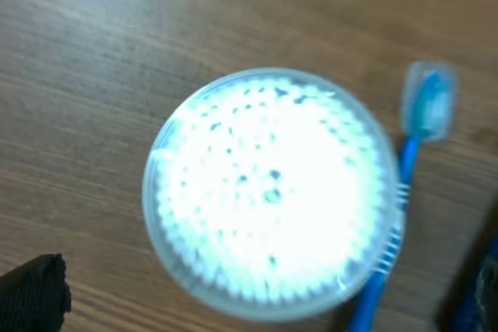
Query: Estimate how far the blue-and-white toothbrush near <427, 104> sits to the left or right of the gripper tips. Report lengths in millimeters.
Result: Right by 70 millimeters.
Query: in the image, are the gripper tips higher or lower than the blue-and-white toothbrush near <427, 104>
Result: Lower.
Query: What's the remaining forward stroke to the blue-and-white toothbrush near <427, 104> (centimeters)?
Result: ~11.0 centimeters.
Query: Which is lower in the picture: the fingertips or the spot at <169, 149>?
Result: The fingertips.
